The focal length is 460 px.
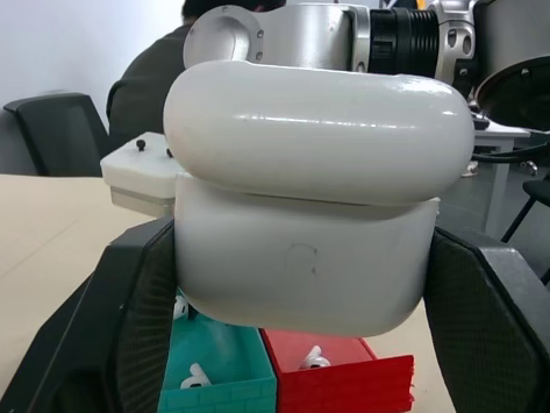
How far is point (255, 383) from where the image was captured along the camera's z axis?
0.24 meters

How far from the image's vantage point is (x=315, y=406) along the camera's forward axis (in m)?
0.26

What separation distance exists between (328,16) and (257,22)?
43mm

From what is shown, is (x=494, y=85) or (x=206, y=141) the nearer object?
(x=206, y=141)

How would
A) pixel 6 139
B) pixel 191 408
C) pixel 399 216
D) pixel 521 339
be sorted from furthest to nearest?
pixel 6 139
pixel 191 408
pixel 399 216
pixel 521 339

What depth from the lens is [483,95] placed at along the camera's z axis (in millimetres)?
277

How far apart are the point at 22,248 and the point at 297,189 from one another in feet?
1.64

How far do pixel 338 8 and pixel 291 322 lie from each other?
0.22 m

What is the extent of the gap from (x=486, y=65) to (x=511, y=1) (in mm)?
39

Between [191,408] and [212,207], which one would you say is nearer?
[212,207]

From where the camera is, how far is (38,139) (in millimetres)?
1004

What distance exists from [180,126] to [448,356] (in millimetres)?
63

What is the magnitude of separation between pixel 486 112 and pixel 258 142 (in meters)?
0.26

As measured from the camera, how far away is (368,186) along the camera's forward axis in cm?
7.9

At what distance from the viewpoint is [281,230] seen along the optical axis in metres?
0.09

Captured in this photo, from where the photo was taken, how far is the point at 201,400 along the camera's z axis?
0.772 feet

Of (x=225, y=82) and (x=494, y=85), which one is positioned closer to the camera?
(x=225, y=82)

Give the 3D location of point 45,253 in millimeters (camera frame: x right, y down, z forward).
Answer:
(-245, 50, 486)

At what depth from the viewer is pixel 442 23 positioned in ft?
0.86

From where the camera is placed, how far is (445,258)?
8.6 cm

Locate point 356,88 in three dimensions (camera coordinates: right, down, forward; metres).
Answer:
(0.014, -0.021, 0.081)

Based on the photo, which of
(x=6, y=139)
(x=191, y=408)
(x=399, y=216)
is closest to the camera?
(x=399, y=216)

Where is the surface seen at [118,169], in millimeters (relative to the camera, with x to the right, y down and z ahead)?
(-77, -18, 225)
